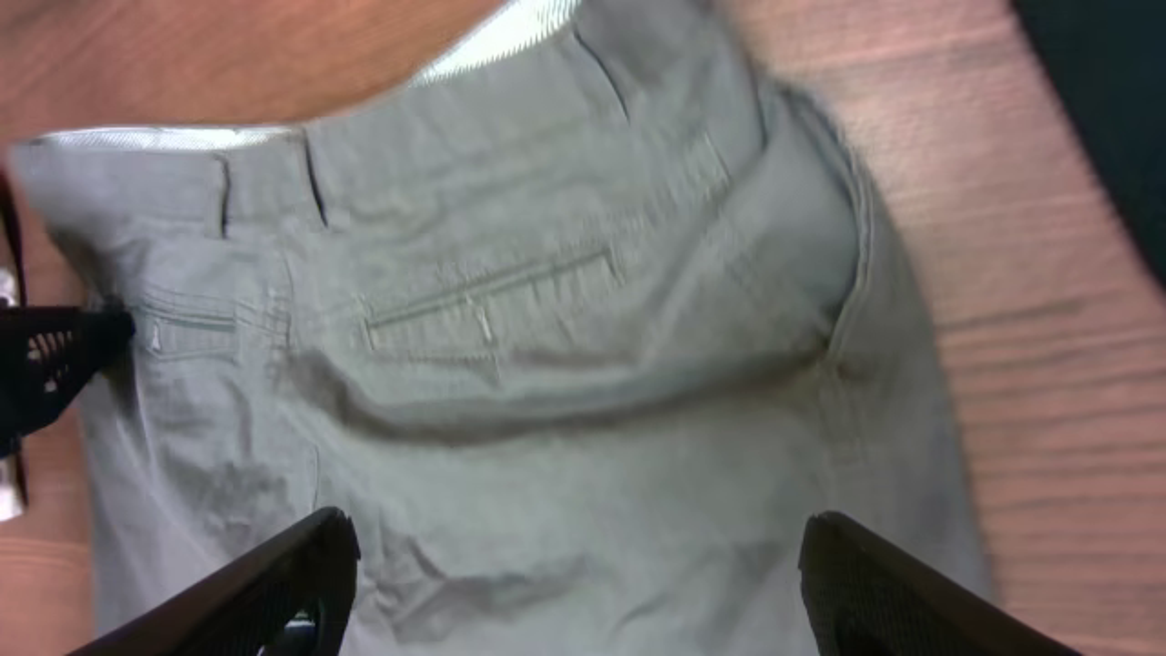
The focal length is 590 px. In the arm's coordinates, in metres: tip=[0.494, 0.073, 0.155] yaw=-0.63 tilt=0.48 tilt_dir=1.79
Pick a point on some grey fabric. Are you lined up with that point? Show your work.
Grey fabric: pixel (523, 301)
Spot straight below the gripper: (724, 367)
Offset right in the image ~ -0.093 m
Offset up in the image ~ 0.024 m
Image right, in the arm's axes = (cos(yaw), sin(yaw)) = (cos(-0.63), sin(-0.63)) = (0.808, -0.589)
Image up, in the arm's axes = (-sin(yaw), cos(yaw)) = (0.589, 0.808)
Move = offset right * image right + offset up * image up = -0.093 * (0.808, -0.589) + 0.024 * (0.589, 0.808) = (-0.061, 0.074) m
Target = tip + move = (0.494, 0.073) + (-0.061, 0.074) = (0.433, 0.147) m
Distance to move = sqrt((-0.061)**2 + 0.074**2) = 0.096 m
Lined up (within 0.02 m)? 0.096 >= 0.02, so no
